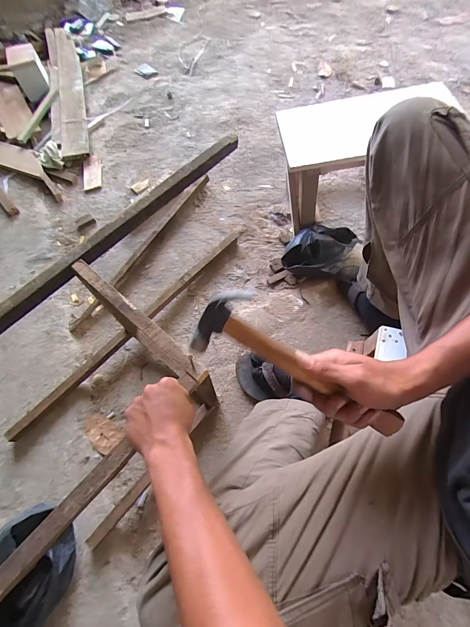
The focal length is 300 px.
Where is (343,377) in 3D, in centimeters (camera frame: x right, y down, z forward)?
(11.0, 6.4, 29.9)

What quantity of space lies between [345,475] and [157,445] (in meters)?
0.23

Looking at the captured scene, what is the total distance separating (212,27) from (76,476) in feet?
6.24

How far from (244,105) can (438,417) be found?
1.29m

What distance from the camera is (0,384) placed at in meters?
0.74

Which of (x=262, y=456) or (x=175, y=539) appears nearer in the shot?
(x=175, y=539)

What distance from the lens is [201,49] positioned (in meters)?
1.38

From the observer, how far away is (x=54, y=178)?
1084 millimetres

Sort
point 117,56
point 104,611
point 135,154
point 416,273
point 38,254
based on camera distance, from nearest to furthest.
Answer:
point 416,273 < point 104,611 < point 38,254 < point 135,154 < point 117,56

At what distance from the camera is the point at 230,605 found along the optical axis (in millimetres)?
212

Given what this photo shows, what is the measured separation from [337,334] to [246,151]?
764 mm

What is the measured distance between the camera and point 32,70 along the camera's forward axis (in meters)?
1.23

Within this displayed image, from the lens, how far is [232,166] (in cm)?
107.0

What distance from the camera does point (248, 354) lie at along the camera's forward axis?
75.9 cm

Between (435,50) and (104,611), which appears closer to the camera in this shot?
(104,611)

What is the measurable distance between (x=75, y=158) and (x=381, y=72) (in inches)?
48.94

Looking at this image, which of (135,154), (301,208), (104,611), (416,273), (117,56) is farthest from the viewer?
(117,56)

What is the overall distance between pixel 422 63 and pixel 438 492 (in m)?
1.62

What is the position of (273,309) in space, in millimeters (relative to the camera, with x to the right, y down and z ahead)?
(106, -11, 811)

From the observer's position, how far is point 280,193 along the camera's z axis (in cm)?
100.2

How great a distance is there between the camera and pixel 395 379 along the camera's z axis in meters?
0.30

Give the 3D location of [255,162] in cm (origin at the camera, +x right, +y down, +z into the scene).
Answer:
(7.2, -54.4, 106.7)

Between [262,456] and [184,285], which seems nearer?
[262,456]
